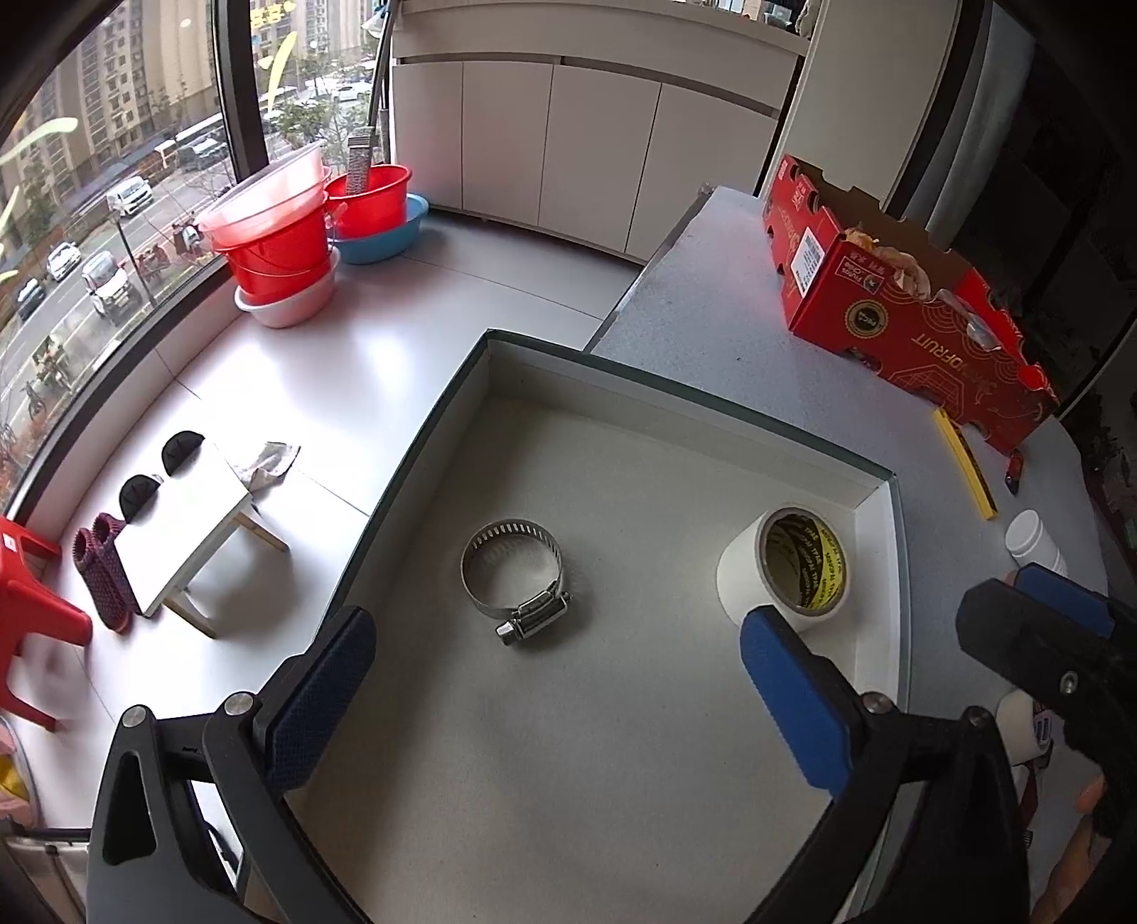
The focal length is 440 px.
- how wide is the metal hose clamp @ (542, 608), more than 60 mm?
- nope
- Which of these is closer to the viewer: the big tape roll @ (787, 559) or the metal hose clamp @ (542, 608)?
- the metal hose clamp
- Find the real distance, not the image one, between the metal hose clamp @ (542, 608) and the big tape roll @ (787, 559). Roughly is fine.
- 11 cm
